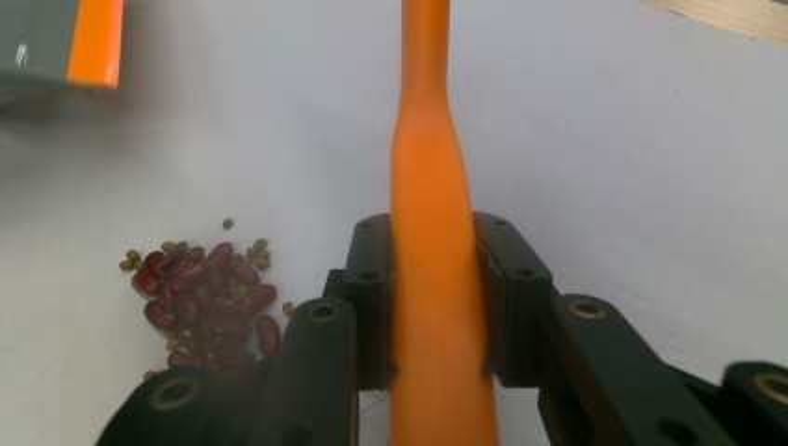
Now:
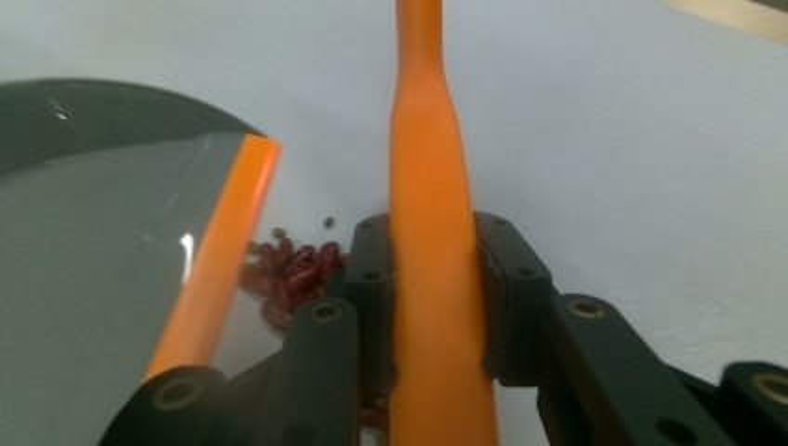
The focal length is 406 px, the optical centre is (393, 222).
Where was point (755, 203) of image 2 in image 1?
[672, 196]
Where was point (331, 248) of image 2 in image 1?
[224, 249]
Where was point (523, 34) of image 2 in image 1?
[455, 29]
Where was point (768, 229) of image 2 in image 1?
[681, 223]
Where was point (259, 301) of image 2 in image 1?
[146, 301]
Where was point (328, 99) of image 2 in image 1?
[246, 103]
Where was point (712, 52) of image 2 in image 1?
[654, 40]
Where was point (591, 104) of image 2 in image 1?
[514, 99]
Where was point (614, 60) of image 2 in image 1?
[547, 52]
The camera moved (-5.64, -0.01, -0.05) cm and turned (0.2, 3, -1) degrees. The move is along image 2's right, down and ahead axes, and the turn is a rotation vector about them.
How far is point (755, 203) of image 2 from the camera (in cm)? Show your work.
Match in image 1: (672, 196)
Lens distortion: small
Corrected for the turn = (672, 196) rotated by (-0.2, -3, 1) degrees = (642, 203)
Disparity in x = 642 - 755 = -113 px
Pixels from centre = 642 - 393 = 249 px
Depth = (focal length * move right - pixels from centre * move ahead) / disparity = (406 * (-5.64) - 249 * (-0.05)) / (-113) = (-2289.84 - (-12.45)) / (-113) = -2277.39 / (-113) = 20.2 cm
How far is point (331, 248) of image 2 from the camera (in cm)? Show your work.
Match in image 1: (224, 249)
Lens distortion: small
Corrected for the turn = (224, 249) rotated by (-0.2, -3, 1) degrees = (198, 248)
Disparity in x = 198 - 331 = -133 px
Pixels from centre = 198 - 393 = -195 px
Depth = (focal length * move right - pixels from centre * move ahead) / disparity = (406 * (-5.64) - (-195) * (-0.05)) / (-133) = (-2289.84 - 9.75) / (-133) = -2299.59 / (-133) = 17.3 cm
